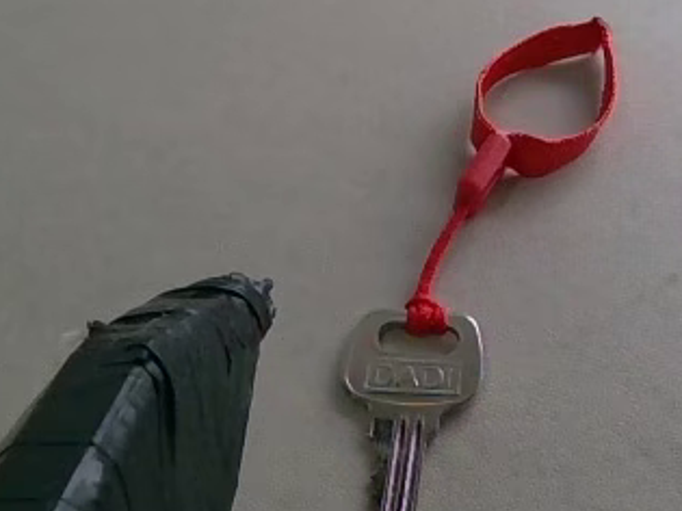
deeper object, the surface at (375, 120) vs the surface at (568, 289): The surface at (375, 120)
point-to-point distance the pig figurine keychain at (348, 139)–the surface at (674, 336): No pig figurine keychain visible
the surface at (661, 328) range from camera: 18.6 cm
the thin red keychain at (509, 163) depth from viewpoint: 21.8 cm
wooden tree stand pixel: Wooden tree stand not visible
